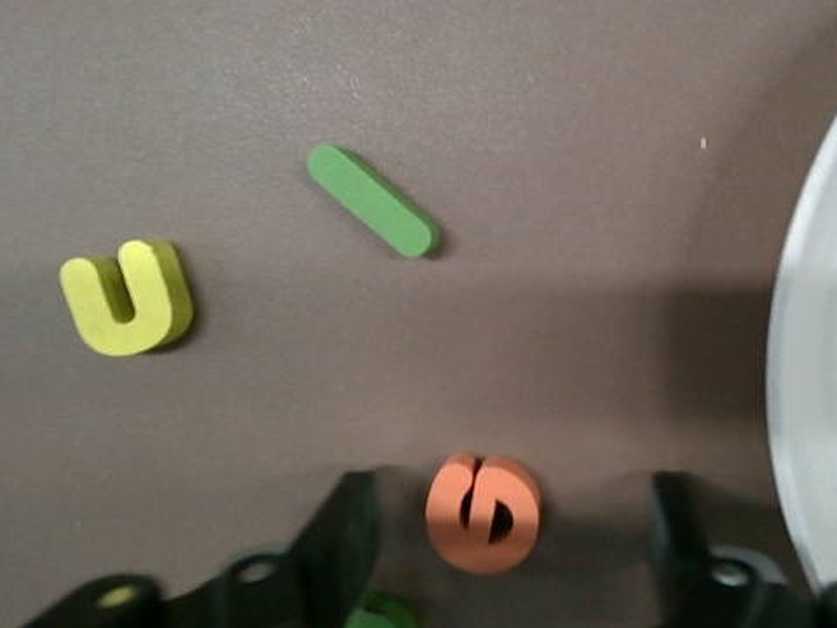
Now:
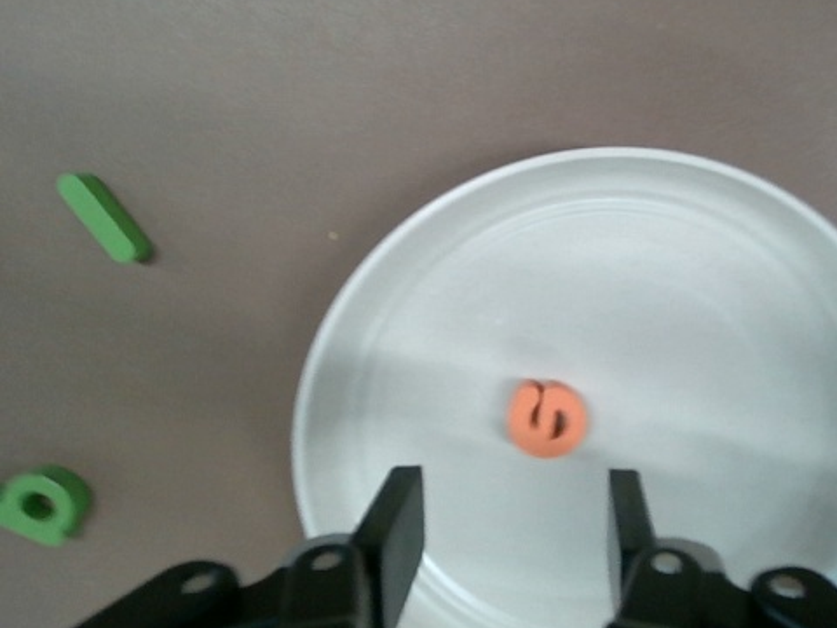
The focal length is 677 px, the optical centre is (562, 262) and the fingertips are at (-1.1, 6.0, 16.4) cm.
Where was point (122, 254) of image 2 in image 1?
[413, 244]
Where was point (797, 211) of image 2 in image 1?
out of view
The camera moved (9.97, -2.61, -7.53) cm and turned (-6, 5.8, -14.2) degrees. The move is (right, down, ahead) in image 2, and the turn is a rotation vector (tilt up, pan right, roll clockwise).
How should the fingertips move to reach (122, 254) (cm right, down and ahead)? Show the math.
Match in image 1: (413, 244)
Lens distortion: small
With the camera's turn undone = (413, 244) rotated by (6, -5.8, 14.2) degrees = (356, 125)
Parallax in x = 356 - 122 = 234 px
Pixels from centre = 356 - 562 = -206 px
Depth = (focal length · move right - pixels from centre · move ahead) / parallax = (677 · 9.97 - (-206) · (-7.53)) / 234 = (6749.69 - 1551.18) / 234 = 5198.51 / 234 = 22.2 cm
Right of the camera ≈ -14.6 cm
Down from the camera ≈ -0.3 cm
From the fingertips = (right, down, depth) - fingertips = (-14.6, -0.3, 22.2) - (-1.1, 6.0, 16.4) = (-13.5, -6.3, 5.8) cm
Would the fingertips close on that exact spot? no
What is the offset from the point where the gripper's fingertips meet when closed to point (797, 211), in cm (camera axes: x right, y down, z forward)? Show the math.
Match in image 1: out of view, so can't triangulate
Estimated depth ≈ 20.2 cm
Right of the camera = (x - centre x) · depth / focal length = (797 - 562) · 20.2 / 677 = 7.0 cm
Down from the camera = (y - centre y) · depth / focal length = (211 - 262) · 20.2 / 677 = -1.5 cm
From the fingertips = (right, down, depth) - fingertips = (7.0, -1.5, 20.2) - (-1.1, 6.0, 16.4) = (8.1, -7.5, 3.8) cm
Would the fingertips close on that exact spot? no
